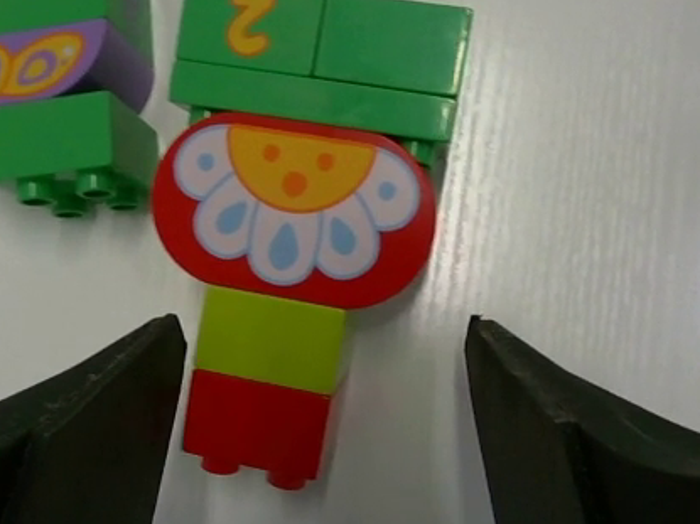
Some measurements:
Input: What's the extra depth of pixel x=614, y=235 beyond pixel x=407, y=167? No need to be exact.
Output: 3 centimetres
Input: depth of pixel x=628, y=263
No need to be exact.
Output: 17 centimetres
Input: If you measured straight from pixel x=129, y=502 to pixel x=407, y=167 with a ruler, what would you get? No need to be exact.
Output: 8 centimetres
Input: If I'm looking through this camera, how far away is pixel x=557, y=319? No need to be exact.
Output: 17 centimetres
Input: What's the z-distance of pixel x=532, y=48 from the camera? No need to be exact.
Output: 18 centimetres
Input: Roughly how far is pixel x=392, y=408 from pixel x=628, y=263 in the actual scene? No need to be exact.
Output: 7 centimetres
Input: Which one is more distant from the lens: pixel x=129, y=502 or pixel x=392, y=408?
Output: pixel x=392, y=408
